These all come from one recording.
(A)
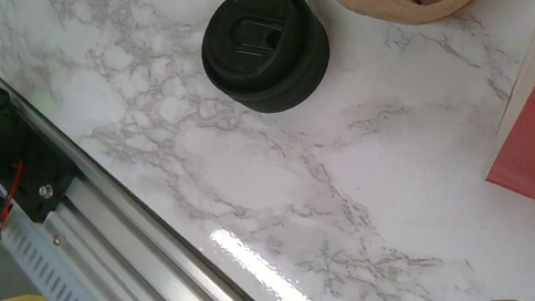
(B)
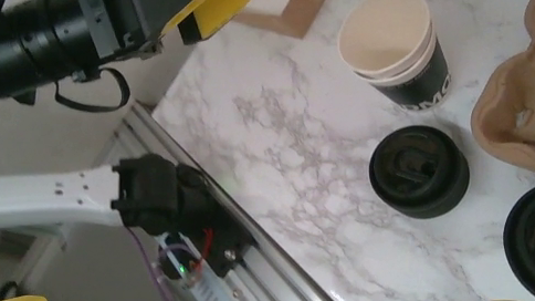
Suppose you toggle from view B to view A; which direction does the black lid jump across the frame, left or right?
left
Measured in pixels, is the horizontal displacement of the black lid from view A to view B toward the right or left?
right
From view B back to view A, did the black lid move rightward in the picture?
no
